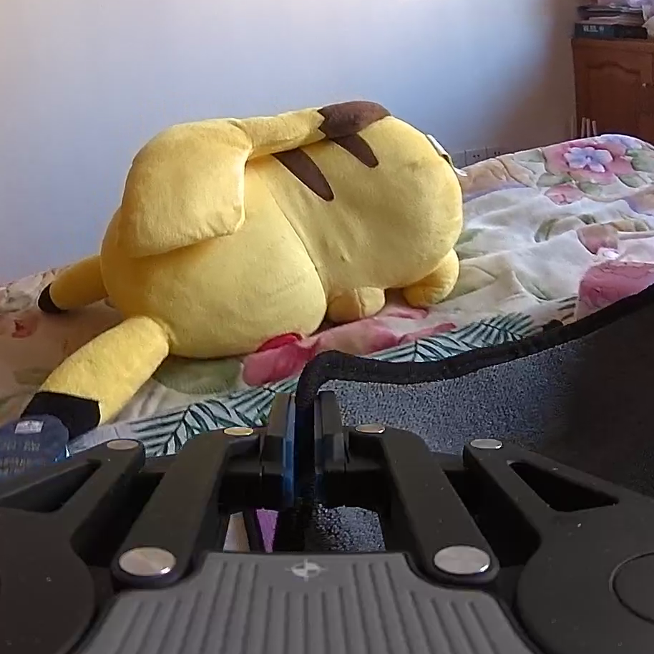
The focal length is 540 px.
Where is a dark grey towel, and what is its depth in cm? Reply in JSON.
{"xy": [626, 359], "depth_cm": 20.6}
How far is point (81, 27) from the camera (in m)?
1.191
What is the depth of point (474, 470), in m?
0.087
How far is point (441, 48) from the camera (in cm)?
145.8
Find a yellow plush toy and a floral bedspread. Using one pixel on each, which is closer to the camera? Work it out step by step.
Yellow plush toy: at (290, 230), depth ≈ 48.8 cm
Floral bedspread: at (590, 216), depth ≈ 66.7 cm
Depths: 48.8 < 66.7
Closer to the camera: yellow plush toy
